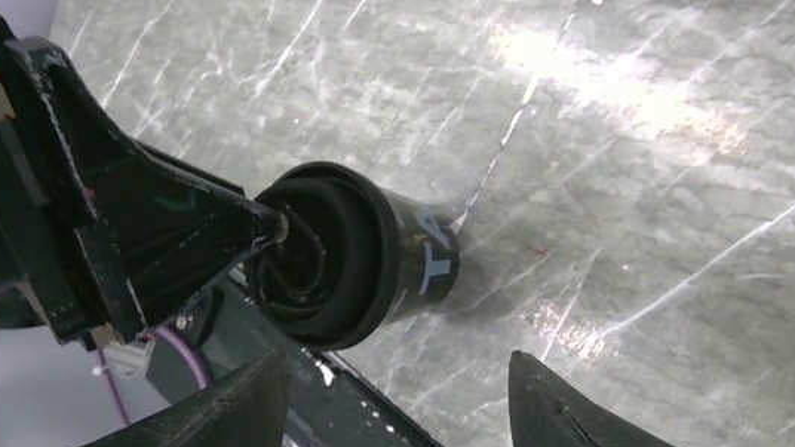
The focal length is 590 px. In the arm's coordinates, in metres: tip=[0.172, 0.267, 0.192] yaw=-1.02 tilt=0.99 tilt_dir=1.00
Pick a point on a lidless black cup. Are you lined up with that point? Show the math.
Lidless black cup: pixel (367, 259)
Going straight down, the gripper lands at: (604, 324)
Error right in the picture ≈ -0.070 m
Error up in the picture ≈ 0.031 m
Picture right, in the arm's axes = (cos(yaw), sin(yaw)) = (cos(-1.02), sin(-1.02)) = (0.523, -0.852)
Picture up, in the arm's axes = (-sin(yaw), cos(yaw)) = (0.852, 0.523)
Move = error right · picture right + error up · picture up = -0.070 · (0.523, -0.852) + 0.031 · (0.852, 0.523) = (-0.010, 0.076) m
Target = tip + move = (0.172, 0.267) + (-0.010, 0.076) = (0.162, 0.343) m
Distance to move = √((-0.010)² + 0.076²) = 0.077 m
Lined up (within 0.02 m)? 0.077 ≥ 0.02, so no
